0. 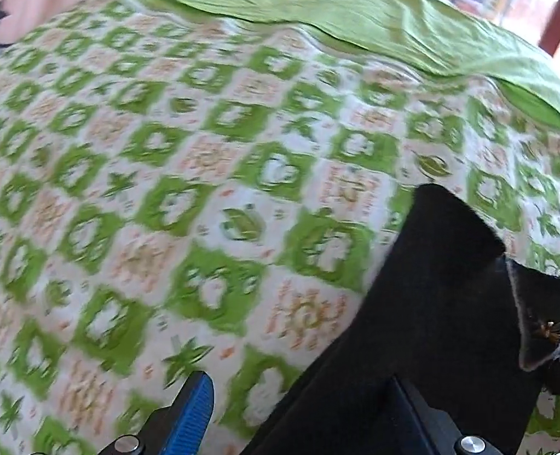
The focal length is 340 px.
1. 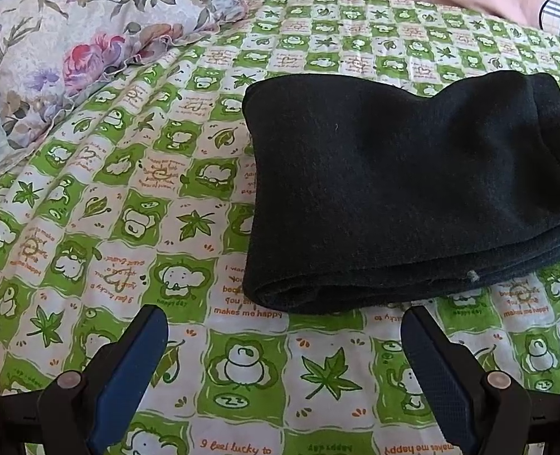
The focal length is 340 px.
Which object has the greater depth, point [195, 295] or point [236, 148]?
Point [236, 148]

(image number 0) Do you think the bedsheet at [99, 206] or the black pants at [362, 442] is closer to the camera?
The black pants

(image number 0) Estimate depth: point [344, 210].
18.4cm

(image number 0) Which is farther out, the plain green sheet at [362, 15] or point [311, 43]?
The plain green sheet at [362, 15]

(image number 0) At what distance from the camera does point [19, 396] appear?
13.4cm

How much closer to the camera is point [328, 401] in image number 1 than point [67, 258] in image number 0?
4.5cm

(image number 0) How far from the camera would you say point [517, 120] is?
24.1cm

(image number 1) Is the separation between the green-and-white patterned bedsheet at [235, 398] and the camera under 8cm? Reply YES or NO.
NO

